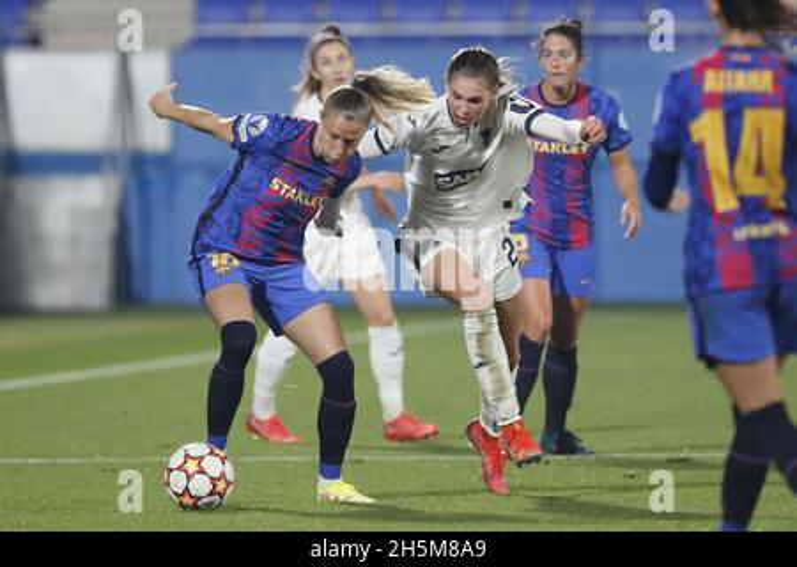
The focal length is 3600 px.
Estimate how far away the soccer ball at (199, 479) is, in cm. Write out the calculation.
Opposite edges: (164, 475), (235, 475)
Real size ≈ 30.4 cm
Apparent size = 235 - 164 = 71 px
Depth = focal length · real size / apparent size = 3600 · 30.4 / 71 = 1541.4 cm
